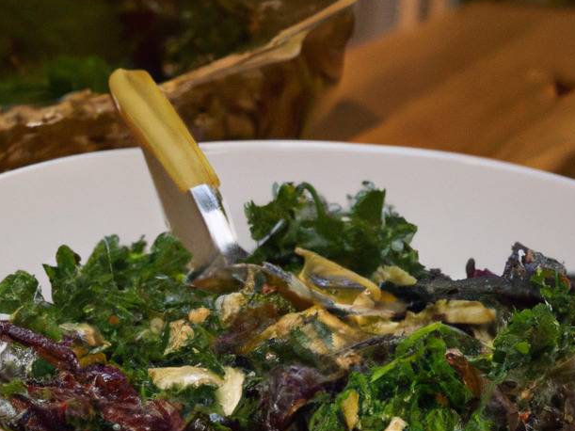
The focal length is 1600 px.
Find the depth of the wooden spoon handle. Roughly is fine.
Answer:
56 cm
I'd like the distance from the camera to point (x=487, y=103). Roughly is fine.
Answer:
91 cm
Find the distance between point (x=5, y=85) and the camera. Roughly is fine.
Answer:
75 cm
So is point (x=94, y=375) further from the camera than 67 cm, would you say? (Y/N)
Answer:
N
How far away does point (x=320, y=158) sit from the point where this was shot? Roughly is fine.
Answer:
61 cm
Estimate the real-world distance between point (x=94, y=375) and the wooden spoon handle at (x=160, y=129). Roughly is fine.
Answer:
12 cm
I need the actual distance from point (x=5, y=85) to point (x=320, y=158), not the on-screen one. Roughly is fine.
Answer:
20 cm
